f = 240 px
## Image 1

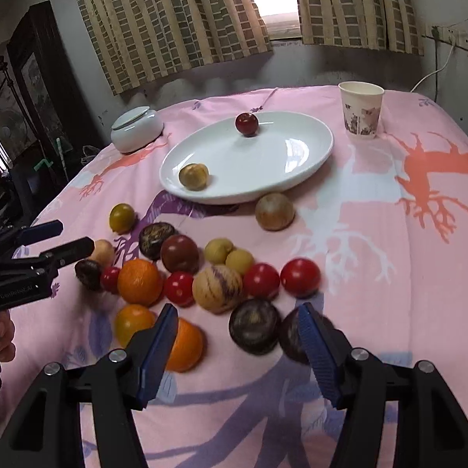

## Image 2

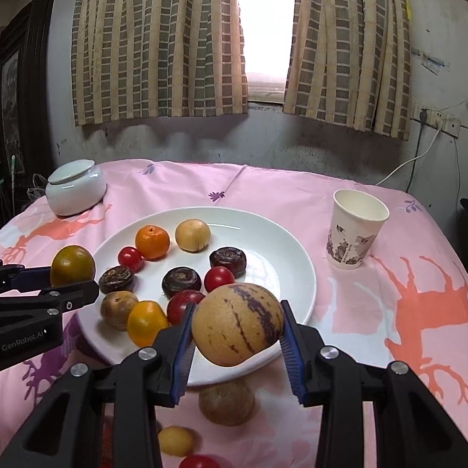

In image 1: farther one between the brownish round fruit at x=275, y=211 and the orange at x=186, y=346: the brownish round fruit
